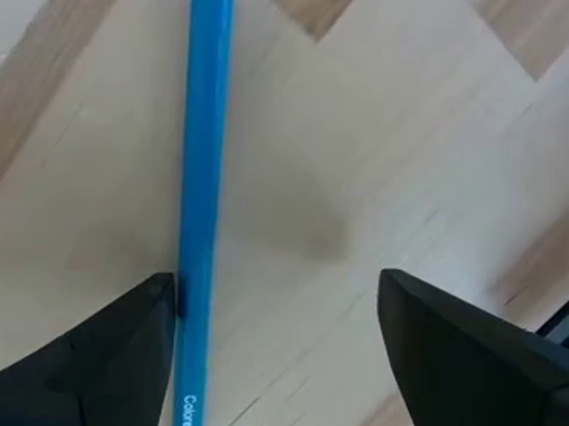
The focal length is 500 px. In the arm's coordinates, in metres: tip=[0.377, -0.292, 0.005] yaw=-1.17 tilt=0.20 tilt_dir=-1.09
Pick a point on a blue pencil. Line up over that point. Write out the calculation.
Blue pencil: pixel (197, 155)
Where the gripper would land: (268, 284)
Gap right in the image ≈ -0.016 m
Gap up in the image ≈ 0.031 m
Image right, in the arm's axes = (cos(yaw), sin(yaw)) = (cos(-1.17), sin(-1.17)) = (0.390, -0.921)
Image up, in the arm's axes = (-sin(yaw), cos(yaw)) = (0.921, 0.390)
Move = gap right × image right + gap up × image up = -0.016 × (0.390, -0.921) + 0.031 × (0.921, 0.390) = (0.022, 0.027) m
New position = tip + move = (0.377, -0.292) + (0.022, 0.027) = (0.399, -0.265) m
Length of the move = √(0.022² + 0.027²) = 0.035 m
Lined up before the move (within 0.02 m)? 0.035 ≥ 0.02, so no
